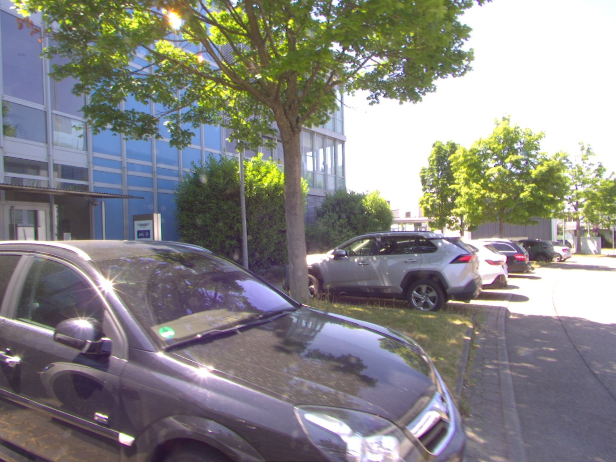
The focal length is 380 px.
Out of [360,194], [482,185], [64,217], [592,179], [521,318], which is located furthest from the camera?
[592,179]

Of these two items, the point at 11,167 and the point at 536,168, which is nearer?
the point at 11,167

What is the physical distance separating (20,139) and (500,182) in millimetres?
22286

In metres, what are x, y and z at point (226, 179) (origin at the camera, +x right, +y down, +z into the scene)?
(-2.55, -1.55, 11.63)

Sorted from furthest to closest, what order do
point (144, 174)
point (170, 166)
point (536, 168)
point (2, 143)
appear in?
1. point (536, 168)
2. point (170, 166)
3. point (144, 174)
4. point (2, 143)

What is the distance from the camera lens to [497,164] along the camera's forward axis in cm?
2326

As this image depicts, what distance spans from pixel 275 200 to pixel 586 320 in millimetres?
8301

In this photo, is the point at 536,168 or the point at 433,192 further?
the point at 433,192

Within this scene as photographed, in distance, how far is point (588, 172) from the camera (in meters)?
33.7

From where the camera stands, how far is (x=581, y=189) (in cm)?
3651

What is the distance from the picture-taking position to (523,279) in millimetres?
15492

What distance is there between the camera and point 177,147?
22.2ft

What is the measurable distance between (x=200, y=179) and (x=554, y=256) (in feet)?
76.3

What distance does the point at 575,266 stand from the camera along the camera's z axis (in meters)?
24.1

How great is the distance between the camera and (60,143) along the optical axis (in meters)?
10.6

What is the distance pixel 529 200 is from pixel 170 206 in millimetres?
18786

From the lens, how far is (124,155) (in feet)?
40.6

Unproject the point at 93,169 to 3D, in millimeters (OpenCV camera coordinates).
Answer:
(-6652, -1826, 11388)

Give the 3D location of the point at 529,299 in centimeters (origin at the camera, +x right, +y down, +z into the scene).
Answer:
(574, 172, 1015)

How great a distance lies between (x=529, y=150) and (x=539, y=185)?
2.10m

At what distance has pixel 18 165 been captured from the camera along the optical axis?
34.6 ft

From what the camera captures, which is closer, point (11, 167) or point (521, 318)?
point (521, 318)

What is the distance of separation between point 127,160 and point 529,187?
20.3 meters
